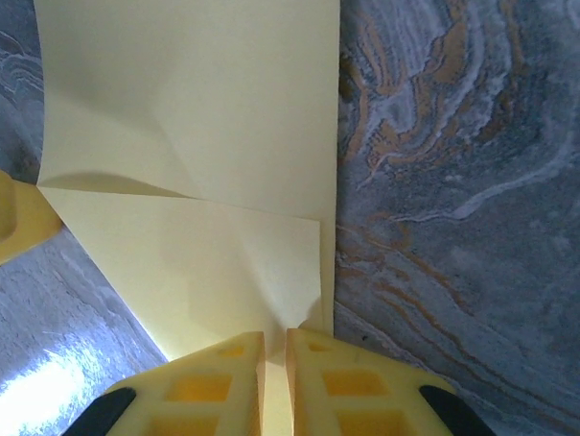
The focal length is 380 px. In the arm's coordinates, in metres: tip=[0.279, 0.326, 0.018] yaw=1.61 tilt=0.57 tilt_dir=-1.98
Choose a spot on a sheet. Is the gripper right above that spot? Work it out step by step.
Sheet: at (187, 100)
Going straight down, the gripper lands at: (280, 345)
Gap right in the picture ~ -0.024 m
Gap up in the picture ~ 0.061 m
Picture right, in the arm's axes = (cos(yaw), sin(yaw)) = (cos(1.61), sin(1.61)) = (-0.039, 0.999)
Picture up, in the arm's axes = (-sin(yaw), cos(yaw)) = (-0.999, -0.039)
Move = gap right * picture right + gap up * picture up = -0.024 * (-0.039, 0.999) + 0.061 * (-0.999, -0.039) = (-0.060, -0.026) m
Target = tip + move = (0.279, 0.326) + (-0.060, -0.026) = (0.219, 0.300) m
Distance to move = sqrt((-0.060)**2 + (-0.026)**2) = 0.065 m
Lined up (within 0.02 m)? 0.065 >= 0.02, so no
